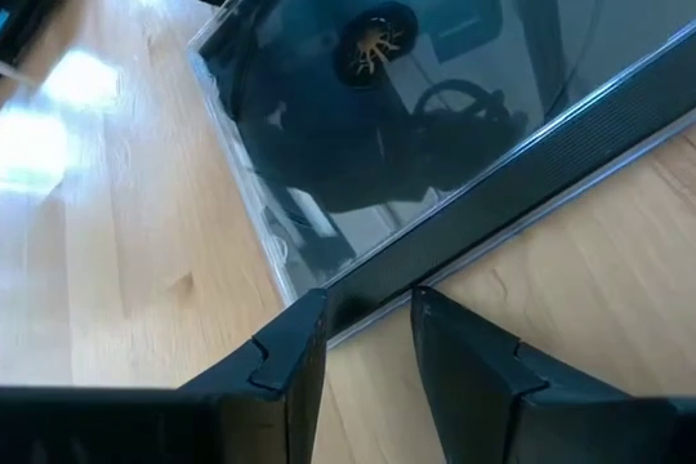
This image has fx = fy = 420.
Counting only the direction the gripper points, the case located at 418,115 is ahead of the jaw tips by 1.2in.
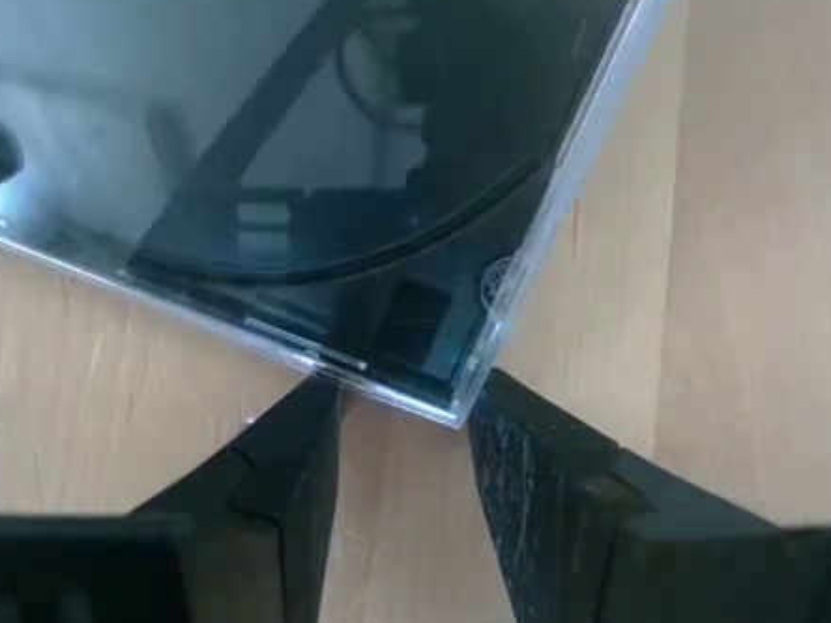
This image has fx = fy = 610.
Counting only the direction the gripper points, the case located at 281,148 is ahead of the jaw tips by 0.8in.
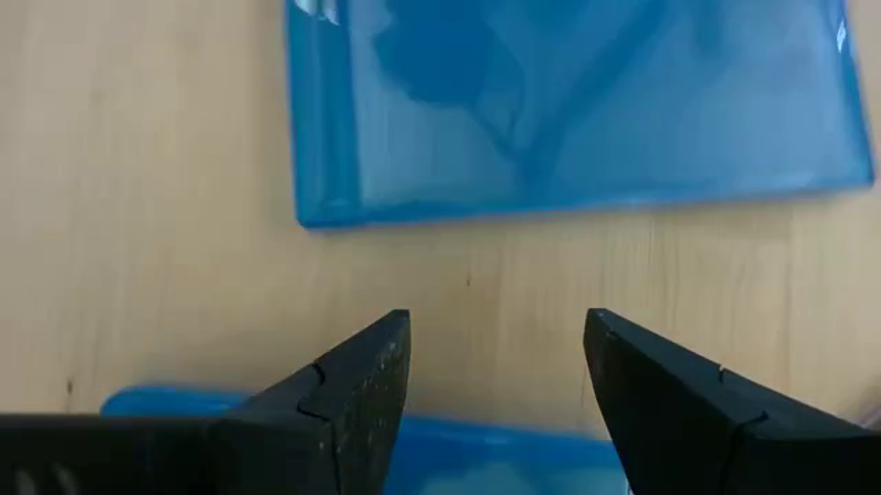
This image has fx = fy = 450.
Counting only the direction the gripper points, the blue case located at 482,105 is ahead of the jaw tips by 1.7in.
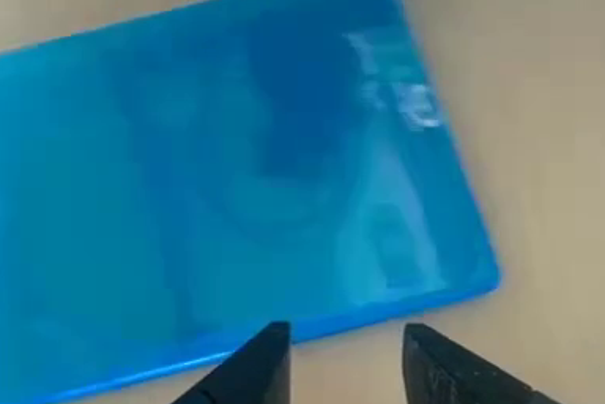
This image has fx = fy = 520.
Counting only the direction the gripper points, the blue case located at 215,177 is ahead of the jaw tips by 3.0in.
